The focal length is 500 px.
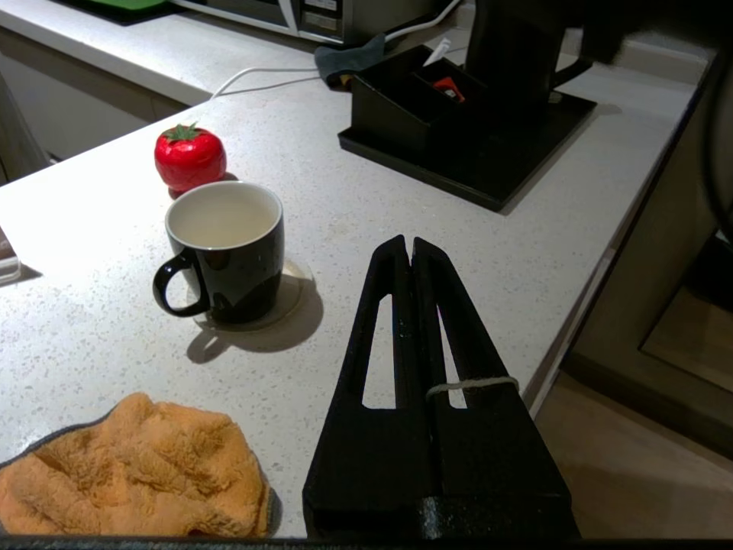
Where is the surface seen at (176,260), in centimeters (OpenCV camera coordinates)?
(-13.9, -1.0, 36.4)

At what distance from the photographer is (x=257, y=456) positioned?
1.117 ft

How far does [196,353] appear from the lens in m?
0.403

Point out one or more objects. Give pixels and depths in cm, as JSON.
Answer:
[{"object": "black compartment box", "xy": [427, 100], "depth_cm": 64.8}]

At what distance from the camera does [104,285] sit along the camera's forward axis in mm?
454

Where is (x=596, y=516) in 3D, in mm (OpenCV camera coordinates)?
(533, 557, 1124)

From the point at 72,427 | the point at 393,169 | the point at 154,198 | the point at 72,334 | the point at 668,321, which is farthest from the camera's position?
the point at 668,321

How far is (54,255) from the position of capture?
47.9cm

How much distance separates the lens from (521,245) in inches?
20.78

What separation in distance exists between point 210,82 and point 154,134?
183 millimetres

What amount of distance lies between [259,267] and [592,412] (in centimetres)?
122.6

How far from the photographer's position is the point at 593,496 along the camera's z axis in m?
1.159

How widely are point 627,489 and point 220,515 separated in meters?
1.216

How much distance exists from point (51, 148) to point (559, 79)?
1.292 metres

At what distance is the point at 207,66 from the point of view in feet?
2.756

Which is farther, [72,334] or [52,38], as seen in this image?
[52,38]

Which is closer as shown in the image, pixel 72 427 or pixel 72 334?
pixel 72 427

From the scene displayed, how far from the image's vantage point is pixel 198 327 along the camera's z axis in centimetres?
42.4
